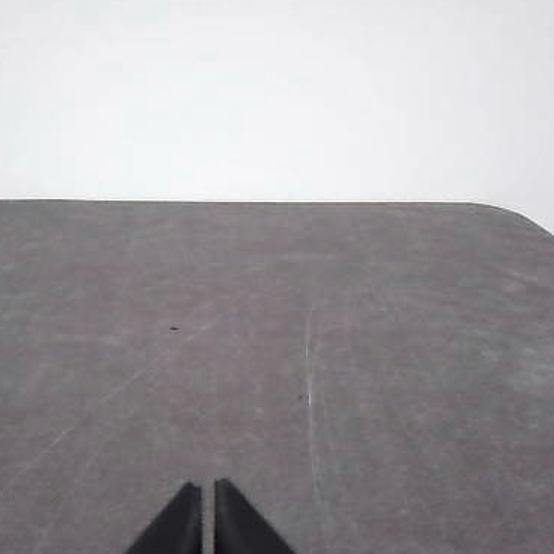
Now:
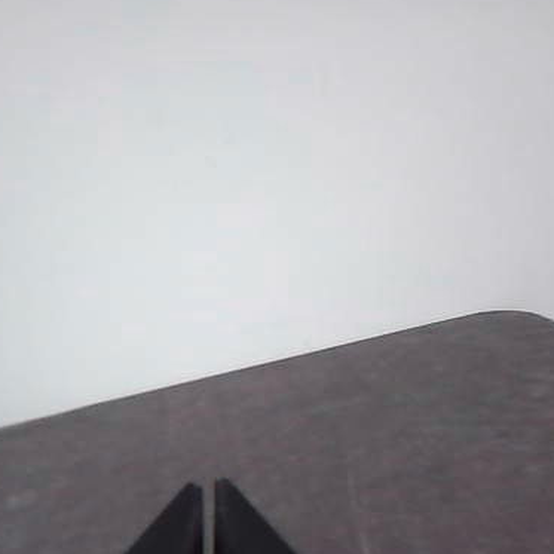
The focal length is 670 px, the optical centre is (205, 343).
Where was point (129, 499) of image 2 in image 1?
[79, 297]
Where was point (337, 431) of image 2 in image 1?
[304, 280]
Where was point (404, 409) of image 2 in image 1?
[375, 275]
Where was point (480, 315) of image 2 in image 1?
[470, 206]
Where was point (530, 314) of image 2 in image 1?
[519, 215]
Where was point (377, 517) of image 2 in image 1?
[328, 365]
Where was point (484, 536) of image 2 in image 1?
[429, 403]
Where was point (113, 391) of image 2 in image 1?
[79, 190]
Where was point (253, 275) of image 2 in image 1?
[256, 100]
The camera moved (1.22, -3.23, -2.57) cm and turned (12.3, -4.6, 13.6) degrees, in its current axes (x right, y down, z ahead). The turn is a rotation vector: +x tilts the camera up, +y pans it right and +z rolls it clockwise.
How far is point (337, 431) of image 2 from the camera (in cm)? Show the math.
In image 1: (304, 280)
Lens distortion: small
Without the rotation = (304, 280) rotated by (-12.3, 4.6, -13.6) degrees = (359, 395)
Shift in y = 395 - 431 = -36 px
Pixels from centre = 395 - 343 = 52 px
Depth = (focal length * move down - pixels from centre * move ahead) / shift = (670 * (-3.23) - 52 * (-2.57)) / (-36) = (-2164.1 - (-133.64)) / (-36) = -2030.46 / (-36) = 56.4 cm
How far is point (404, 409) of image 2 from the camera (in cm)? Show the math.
In image 1: (375, 275)
Lens distortion: small
Without the rotation = (375, 275) rotated by (-12.3, 4.6, -13.6) degrees = (428, 373)
Shift in y = 373 - 409 = -36 px
Pixels from centre = 373 - 343 = 30 px
Depth = (focal length * move down - pixels from centre * move ahead) / shift = (670 * (-3.23) - 30 * (-2.57)) / (-36) = (-2164.1 - (-77.1)) / (-36) = -2087 / (-36) = 58.0 cm
